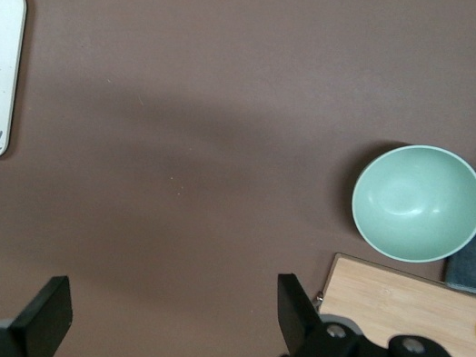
### Could you tell me the side and height adjustment to line the gripper up with the cutting board near (x=391, y=302), in centimeters? Number only. Count right and up as positive.
[25.9, -16.4]

### how far forward along the gripper's axis is the cutting board near (x=391, y=302) relative to the finger tips
(Unit: centimeters) Number only.
26.1

